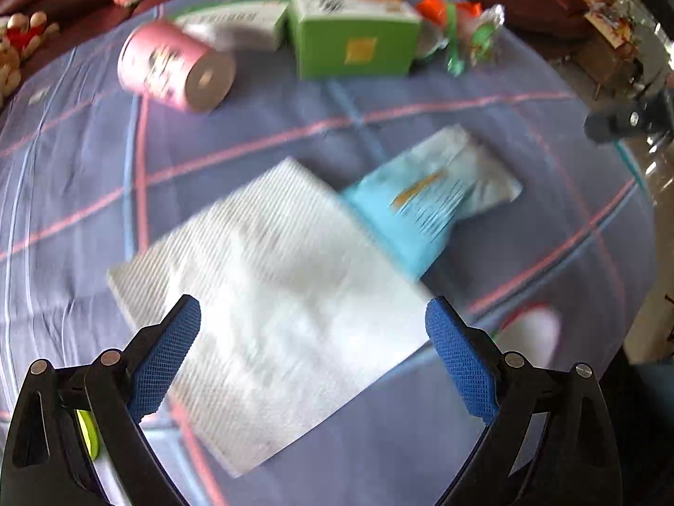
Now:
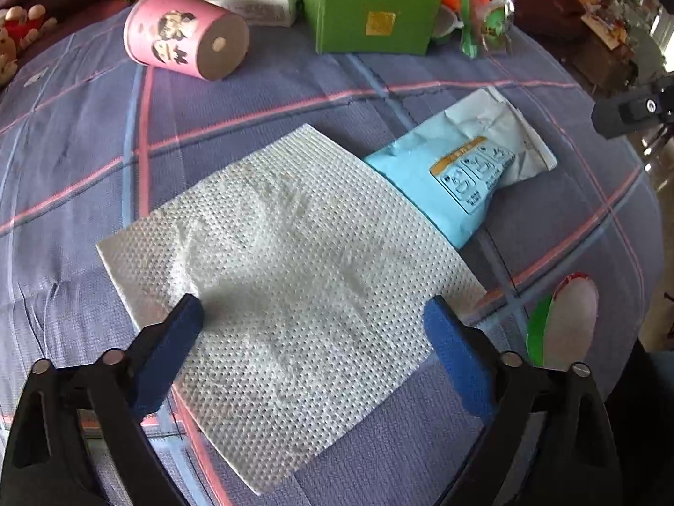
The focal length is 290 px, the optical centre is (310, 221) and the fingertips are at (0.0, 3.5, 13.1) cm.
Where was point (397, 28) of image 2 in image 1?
[377, 54]
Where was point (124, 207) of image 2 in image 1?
[126, 236]
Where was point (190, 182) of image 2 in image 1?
[183, 215]
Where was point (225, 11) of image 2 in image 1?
[210, 49]
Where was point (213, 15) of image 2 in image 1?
[198, 52]
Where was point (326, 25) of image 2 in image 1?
[306, 55]
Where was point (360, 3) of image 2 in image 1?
[338, 32]
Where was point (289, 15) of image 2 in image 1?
[275, 39]
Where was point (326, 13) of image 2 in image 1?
[306, 44]
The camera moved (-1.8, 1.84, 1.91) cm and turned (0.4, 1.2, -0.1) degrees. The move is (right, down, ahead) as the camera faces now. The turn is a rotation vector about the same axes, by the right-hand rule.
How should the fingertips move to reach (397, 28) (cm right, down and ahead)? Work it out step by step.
In image 1: (377, 54)
Lens distortion: too large to triangulate
Depth by eye: about 18.3 cm
Right of the camera: about 6.8 cm
Down from the camera: about -15.1 cm
From the fingertips = (right, down, depth) - fingertips = (6.8, -15.1, 18.3) - (0.0, 3.5, 13.1) = (6.8, -18.6, 5.2) cm
Between the fingers? no
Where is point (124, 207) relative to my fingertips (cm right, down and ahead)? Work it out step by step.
In image 1: (126, 236)
Lens distortion: too large to triangulate
Depth by eye: about 13.6 cm
Right of the camera: about -10.3 cm
Down from the camera: about -0.8 cm
From the fingertips = (right, down, depth) - fingertips = (-10.3, -0.8, 13.6) - (0.0, 3.5, 13.1) = (-10.3, -4.3, 0.5) cm
Between the fingers? no
